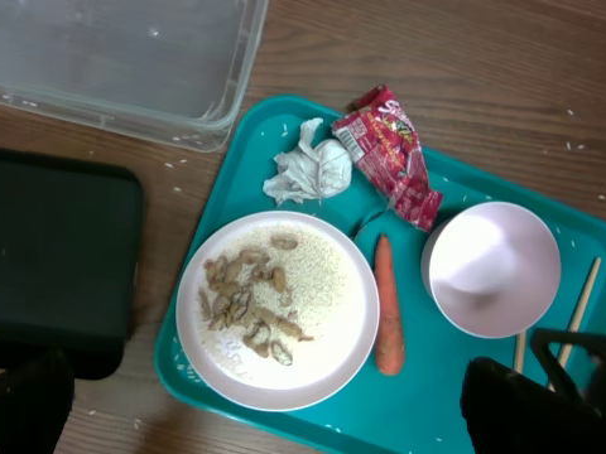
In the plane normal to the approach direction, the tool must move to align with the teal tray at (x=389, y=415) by twelve centimetres right and twenty-seven centimetres down.
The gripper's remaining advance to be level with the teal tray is twenty-one centimetres.
